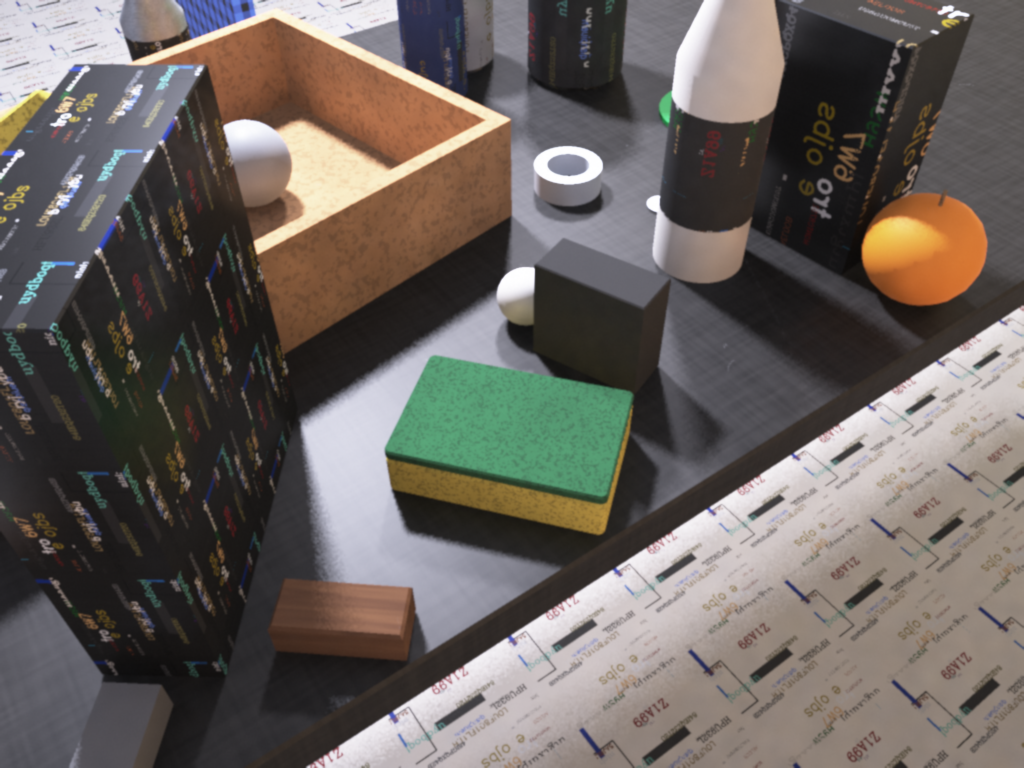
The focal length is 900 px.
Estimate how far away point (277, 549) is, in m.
0.444
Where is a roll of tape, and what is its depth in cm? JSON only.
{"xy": [570, 167], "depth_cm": 67.4}
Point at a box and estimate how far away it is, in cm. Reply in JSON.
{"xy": [852, 117], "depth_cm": 52.8}
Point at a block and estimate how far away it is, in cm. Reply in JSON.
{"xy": [343, 619], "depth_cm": 39.2}
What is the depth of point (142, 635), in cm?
37.1
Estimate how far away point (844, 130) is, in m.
0.536
